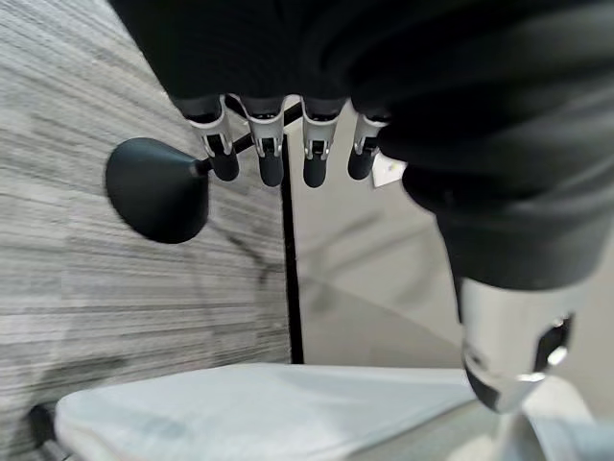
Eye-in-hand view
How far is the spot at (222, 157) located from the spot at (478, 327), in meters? about 0.145 meters
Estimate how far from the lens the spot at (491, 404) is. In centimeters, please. about 10.6 centimeters
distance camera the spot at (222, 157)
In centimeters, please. about 16.3 centimeters
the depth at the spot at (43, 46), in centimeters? about 57.6 centimeters
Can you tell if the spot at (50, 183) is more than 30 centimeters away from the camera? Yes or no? yes
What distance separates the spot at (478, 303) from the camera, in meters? about 0.065 meters
